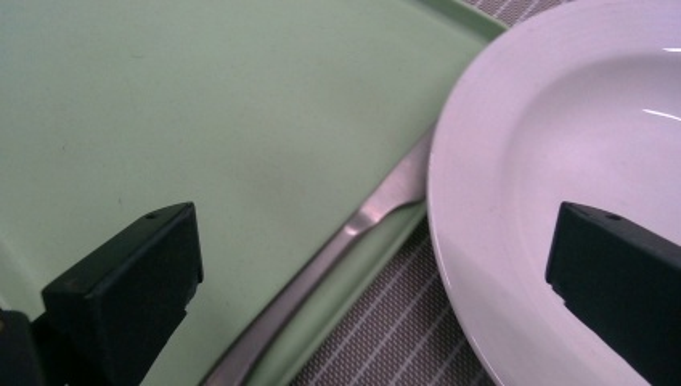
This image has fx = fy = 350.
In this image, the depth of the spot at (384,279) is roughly 16.1 cm.
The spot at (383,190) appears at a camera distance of 17.3 cm.
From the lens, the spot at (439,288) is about 15.9 cm away.
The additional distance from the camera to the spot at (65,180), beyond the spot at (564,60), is 2.7 cm.
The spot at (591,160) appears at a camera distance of 16.6 cm.
